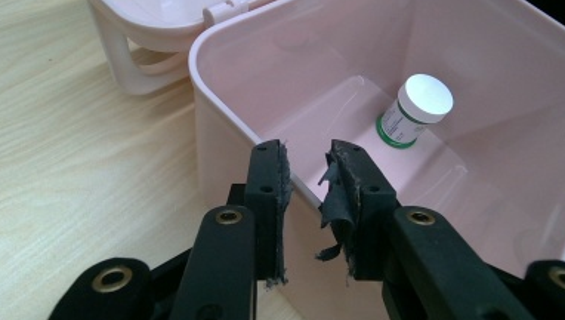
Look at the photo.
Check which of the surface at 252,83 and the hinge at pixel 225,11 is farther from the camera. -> The surface at 252,83
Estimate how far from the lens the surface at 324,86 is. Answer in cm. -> 28.5 cm
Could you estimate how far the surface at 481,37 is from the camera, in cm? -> 23.3 cm
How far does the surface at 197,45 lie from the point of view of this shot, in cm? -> 12.6 cm
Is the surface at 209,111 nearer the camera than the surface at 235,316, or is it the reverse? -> The surface at 235,316
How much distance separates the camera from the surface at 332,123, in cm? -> 28.6 cm
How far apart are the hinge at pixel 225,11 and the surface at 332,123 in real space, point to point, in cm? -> 16.9 cm
